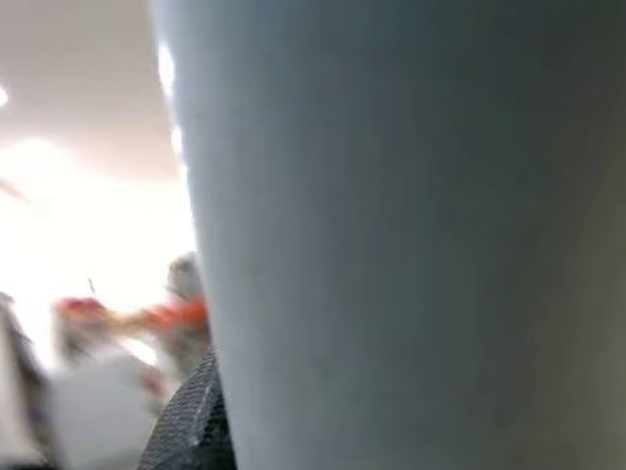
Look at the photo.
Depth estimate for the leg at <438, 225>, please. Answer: Around 4.3 cm
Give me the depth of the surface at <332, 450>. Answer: Around 5.6 cm
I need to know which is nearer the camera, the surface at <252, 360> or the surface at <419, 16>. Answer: The surface at <419, 16>
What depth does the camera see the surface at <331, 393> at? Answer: Around 5.3 cm
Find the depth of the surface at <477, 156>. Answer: Around 4.0 cm
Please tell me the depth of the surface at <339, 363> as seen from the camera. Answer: Around 5.1 cm
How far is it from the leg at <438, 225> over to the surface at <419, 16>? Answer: Around 1.6 cm
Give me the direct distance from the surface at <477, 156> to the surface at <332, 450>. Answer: Around 3.4 cm
